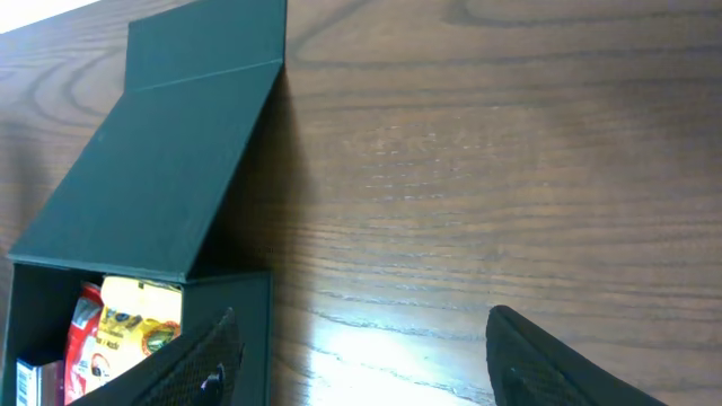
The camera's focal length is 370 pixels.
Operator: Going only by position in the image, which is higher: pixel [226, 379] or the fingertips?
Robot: the fingertips
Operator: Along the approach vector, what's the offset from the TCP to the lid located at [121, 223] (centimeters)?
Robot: 15.2cm
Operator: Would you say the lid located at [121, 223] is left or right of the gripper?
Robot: left
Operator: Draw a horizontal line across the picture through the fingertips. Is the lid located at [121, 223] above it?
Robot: yes
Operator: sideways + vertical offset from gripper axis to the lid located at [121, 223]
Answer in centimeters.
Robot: 16.7cm to the left, then 4.9cm down
